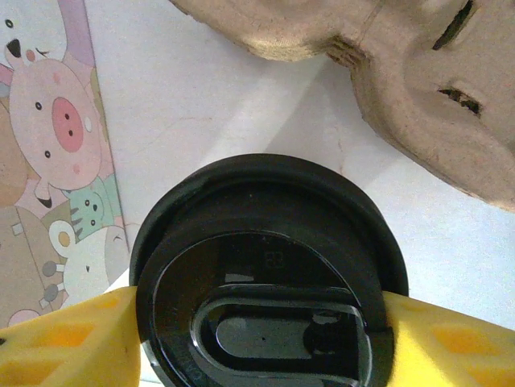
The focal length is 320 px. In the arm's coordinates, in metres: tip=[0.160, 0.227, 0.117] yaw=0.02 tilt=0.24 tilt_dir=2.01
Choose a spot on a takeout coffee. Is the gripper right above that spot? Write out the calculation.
Takeout coffee: at (265, 242)
Where the gripper would land: (260, 306)
Gap right in the image ≈ 0.002 m
Gap up in the image ≈ 0.026 m
Image right, in the arm's axes = (cos(yaw), sin(yaw)) = (cos(0.02), sin(0.02)) = (1.000, 0.020)
Image up, in the arm's axes = (-sin(yaw), cos(yaw)) = (-0.020, 1.000)
Move = gap right × image right + gap up × image up = 0.002 × (1.000, 0.020) + 0.026 × (-0.020, 1.000) = (0.001, 0.026) m
New position = tip + move = (0.160, 0.227) + (0.001, 0.026) = (0.161, 0.253) m
Distance to move = √(0.001² + 0.026²) = 0.026 m
Lined up (within 0.02 m)? 0.026 ≥ 0.02, so no
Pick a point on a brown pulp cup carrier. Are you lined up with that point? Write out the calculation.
Brown pulp cup carrier: at (418, 81)
Where the gripper would land: (260, 306)
Gap right in the image ≈ 0.061 m
Gap up in the image ≈ 0.070 m
Image right, in the arm's axes = (cos(yaw), sin(yaw)) = (cos(0.02), sin(0.02)) = (1.000, 0.020)
Image up, in the arm's axes = (-sin(yaw), cos(yaw)) = (-0.020, 1.000)
Move = gap right × image right + gap up × image up = 0.061 × (1.000, 0.020) + 0.070 × (-0.020, 1.000) = (0.060, 0.071) m
New position = tip + move = (0.160, 0.227) + (0.060, 0.071) = (0.220, 0.298) m
Distance to move = √(0.060² + 0.071²) = 0.093 m
Lined up (within 0.02 m)? 0.093 ≥ 0.02, so no
